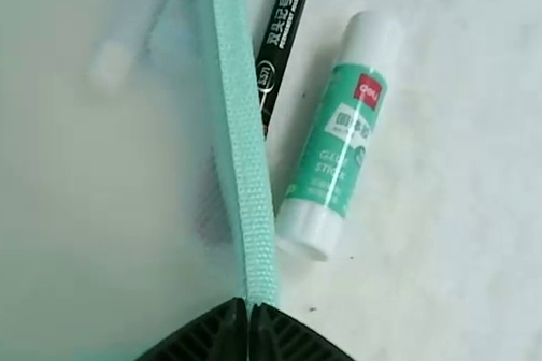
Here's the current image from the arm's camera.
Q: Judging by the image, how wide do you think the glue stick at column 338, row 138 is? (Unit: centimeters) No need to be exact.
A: 2 cm
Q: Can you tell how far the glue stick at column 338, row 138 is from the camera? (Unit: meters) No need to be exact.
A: 0.15 m
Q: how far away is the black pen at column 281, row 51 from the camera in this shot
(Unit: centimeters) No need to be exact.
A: 17 cm
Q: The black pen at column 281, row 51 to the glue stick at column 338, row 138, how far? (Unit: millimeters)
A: 40 mm
